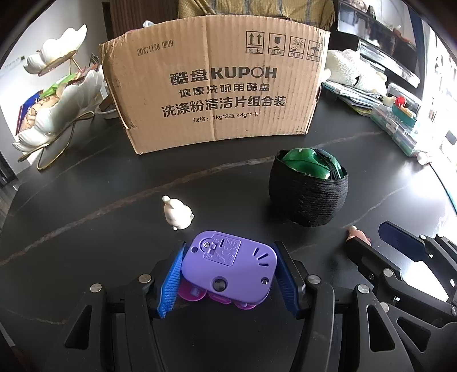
Query: Does the cream figurine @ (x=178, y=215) need to move down or up in the image so that it reaches the cardboard box @ (x=211, y=78)?
Result: up
Query: Take the purple plastic toy as the reference point: in the frame, is the cardboard box @ (x=211, y=78) up or down from it?
Result: up
Query: Seen from the camera, does the cardboard box @ (x=211, y=78) appear closer or farther than the purple plastic toy?
Result: farther
Query: Check this for me: is the cream figurine wider than 0.3 inches? Yes or no?
Result: yes
